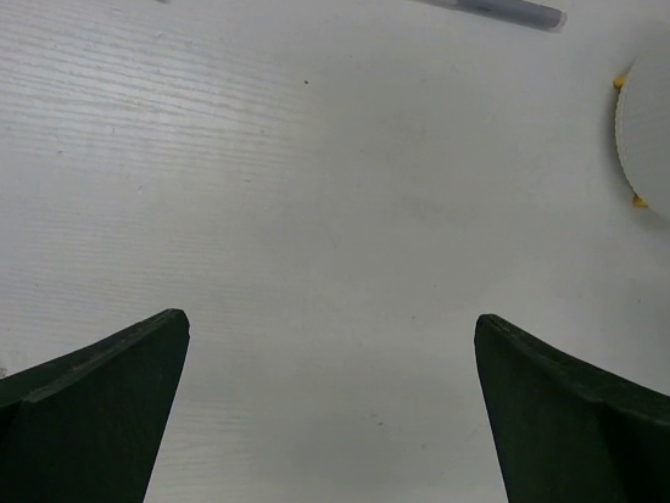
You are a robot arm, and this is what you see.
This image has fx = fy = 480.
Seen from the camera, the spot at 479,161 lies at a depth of 13 inches.
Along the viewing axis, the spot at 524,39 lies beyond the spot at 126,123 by 2 inches.
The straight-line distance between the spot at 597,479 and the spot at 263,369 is 9 inches.
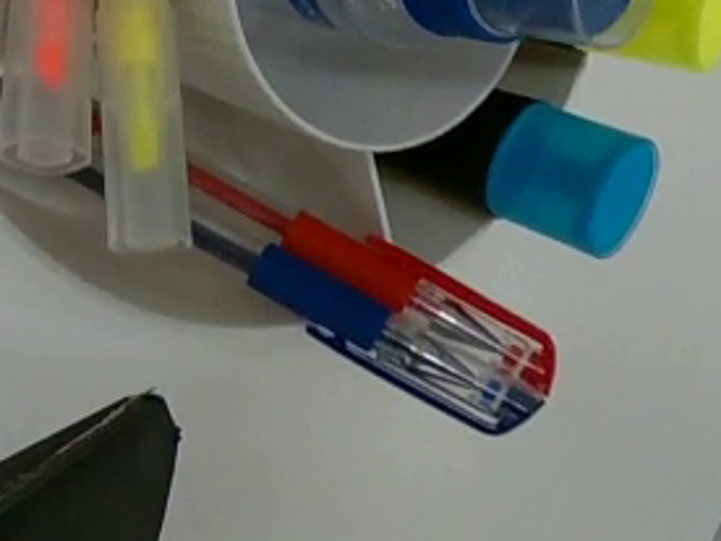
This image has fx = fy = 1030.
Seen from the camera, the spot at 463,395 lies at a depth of 8 inches.
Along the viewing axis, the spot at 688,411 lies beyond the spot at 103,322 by 7 inches.
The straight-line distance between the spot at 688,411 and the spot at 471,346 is 11 inches.
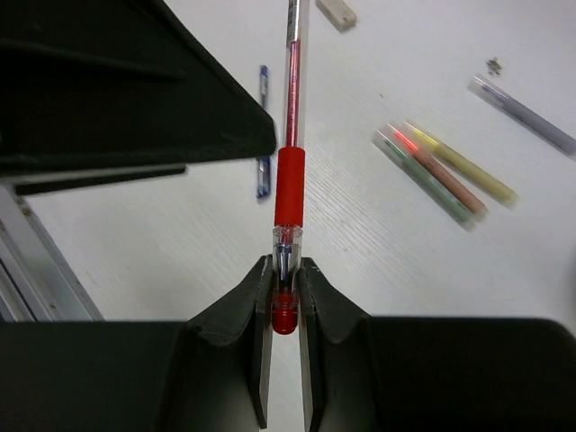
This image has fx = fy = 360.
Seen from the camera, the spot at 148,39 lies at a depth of 4 inches.
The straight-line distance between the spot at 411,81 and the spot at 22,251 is 16 inches.
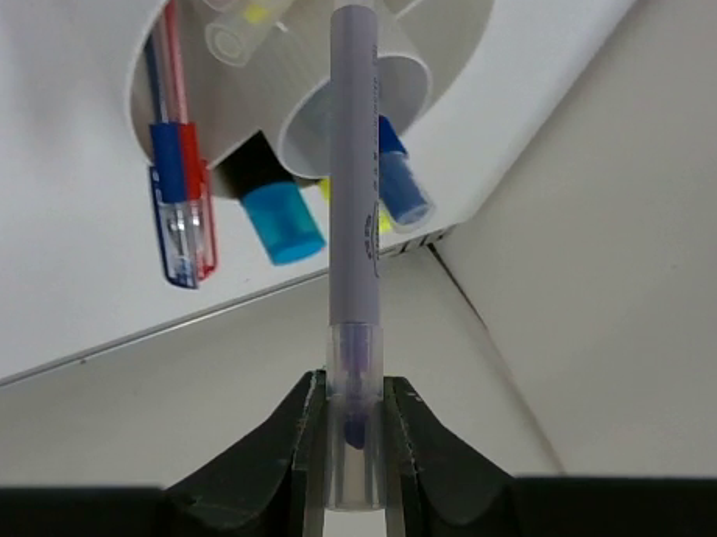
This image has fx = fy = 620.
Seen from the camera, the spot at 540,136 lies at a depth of 24 inches.
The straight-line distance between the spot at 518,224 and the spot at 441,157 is 7 inches.
